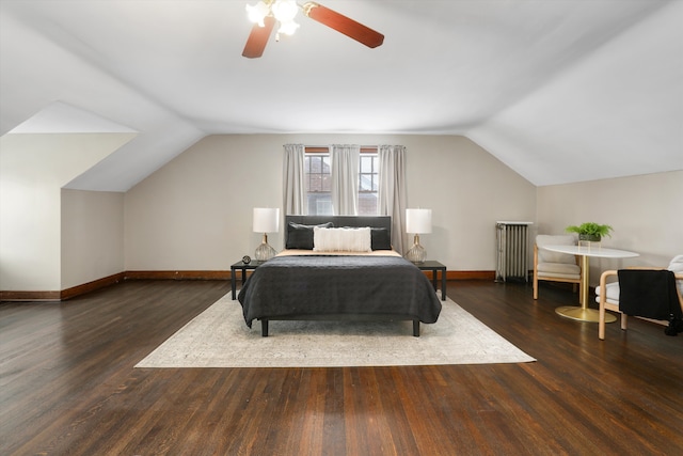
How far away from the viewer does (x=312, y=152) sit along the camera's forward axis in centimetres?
645

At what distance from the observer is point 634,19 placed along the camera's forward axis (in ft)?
8.34

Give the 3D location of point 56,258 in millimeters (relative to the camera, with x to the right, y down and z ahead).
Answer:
(-3775, 409, 4977)

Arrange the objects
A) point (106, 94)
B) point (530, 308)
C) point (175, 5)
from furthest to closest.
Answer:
1. point (530, 308)
2. point (106, 94)
3. point (175, 5)

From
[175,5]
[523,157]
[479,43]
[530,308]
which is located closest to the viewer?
[175,5]

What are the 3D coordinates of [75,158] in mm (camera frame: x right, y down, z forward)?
(-3510, -914, 4961)

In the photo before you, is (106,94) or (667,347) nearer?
(667,347)

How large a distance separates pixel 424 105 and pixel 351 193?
6.76ft

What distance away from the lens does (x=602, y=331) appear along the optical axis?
3.48 metres

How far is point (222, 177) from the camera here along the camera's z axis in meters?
6.41

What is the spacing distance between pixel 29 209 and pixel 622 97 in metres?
6.88

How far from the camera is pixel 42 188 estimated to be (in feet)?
16.2

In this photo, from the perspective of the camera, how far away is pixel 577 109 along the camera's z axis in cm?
391

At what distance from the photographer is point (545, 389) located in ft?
8.36

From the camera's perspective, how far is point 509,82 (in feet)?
12.5

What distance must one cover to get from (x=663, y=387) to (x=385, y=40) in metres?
3.18

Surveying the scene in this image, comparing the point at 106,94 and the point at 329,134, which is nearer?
the point at 106,94

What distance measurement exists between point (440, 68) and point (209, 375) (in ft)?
10.8

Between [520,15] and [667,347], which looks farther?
[667,347]

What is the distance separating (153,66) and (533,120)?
4259 millimetres

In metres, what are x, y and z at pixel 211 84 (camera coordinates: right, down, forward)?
(-1.37, -1.51, 3.97)

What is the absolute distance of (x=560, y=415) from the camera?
222 centimetres

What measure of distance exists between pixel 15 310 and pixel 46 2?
3786 millimetres
